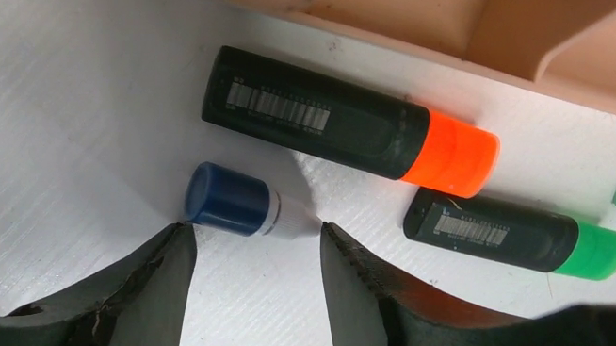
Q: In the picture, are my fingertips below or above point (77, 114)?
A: below
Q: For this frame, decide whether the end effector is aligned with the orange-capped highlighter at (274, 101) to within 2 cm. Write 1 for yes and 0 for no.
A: 0
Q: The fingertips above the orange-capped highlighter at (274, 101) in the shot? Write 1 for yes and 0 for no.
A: 0
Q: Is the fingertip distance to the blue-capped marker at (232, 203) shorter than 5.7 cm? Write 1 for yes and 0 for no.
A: 1
